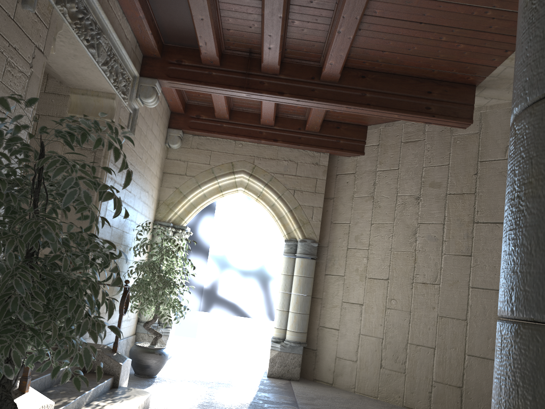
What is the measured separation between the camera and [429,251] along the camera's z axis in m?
5.26

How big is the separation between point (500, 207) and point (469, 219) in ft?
1.08

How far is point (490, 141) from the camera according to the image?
16.5 ft

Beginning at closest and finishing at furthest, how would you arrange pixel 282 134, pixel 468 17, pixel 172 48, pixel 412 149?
pixel 468 17 < pixel 172 48 < pixel 412 149 < pixel 282 134

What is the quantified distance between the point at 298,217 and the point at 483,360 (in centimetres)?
270

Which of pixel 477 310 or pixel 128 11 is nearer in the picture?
pixel 128 11

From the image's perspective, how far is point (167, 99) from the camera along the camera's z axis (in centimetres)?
568

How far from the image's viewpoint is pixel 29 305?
1.51 meters

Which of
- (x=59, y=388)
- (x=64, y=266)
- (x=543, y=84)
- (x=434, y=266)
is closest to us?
(x=543, y=84)

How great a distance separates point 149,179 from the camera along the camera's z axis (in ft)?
18.1

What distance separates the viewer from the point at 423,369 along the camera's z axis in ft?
16.6

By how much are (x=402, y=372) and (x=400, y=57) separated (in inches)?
130

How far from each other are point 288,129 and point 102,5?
9.93 feet

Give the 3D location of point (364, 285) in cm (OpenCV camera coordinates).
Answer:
(112, 71, 574)

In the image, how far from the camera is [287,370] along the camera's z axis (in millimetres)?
5828

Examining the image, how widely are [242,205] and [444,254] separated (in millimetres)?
3785

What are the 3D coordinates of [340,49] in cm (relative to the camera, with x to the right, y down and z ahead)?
(58, -151, 402)

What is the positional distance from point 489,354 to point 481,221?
1.35m

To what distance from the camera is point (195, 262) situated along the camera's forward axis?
7858mm

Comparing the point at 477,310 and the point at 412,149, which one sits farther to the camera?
the point at 412,149

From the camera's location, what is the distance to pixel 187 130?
6.08m

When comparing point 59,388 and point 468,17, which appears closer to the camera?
point 59,388

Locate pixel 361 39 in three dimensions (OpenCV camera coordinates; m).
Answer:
(0.78, -1.65, 4.15)
